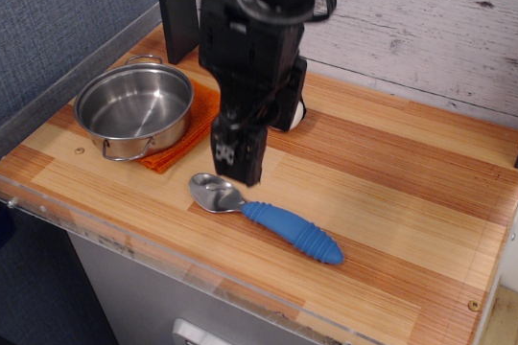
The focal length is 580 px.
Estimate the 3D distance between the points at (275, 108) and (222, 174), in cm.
6.0
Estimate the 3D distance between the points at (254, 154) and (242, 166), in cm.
2.6
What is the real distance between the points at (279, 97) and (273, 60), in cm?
7.0
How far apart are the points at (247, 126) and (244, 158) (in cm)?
2.1
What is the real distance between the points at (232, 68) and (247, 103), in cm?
2.5
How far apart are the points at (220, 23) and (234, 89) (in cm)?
3.4
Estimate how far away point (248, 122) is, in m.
0.306
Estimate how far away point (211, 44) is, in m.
0.307
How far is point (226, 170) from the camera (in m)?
0.344
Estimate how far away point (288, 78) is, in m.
0.320
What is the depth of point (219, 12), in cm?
29.2
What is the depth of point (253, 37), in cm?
29.4
